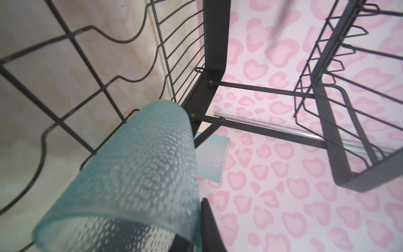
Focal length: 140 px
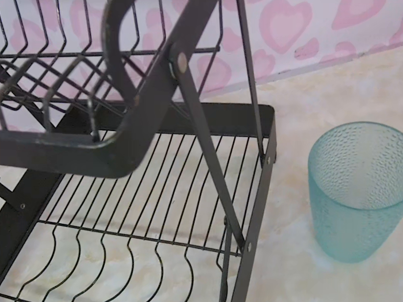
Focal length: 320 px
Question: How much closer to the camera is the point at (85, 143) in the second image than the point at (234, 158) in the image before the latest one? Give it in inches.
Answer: 18.1 inches

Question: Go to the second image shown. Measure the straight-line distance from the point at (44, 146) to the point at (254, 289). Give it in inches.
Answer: About 10.0 inches

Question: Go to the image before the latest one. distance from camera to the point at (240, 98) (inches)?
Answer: About 21.0 inches

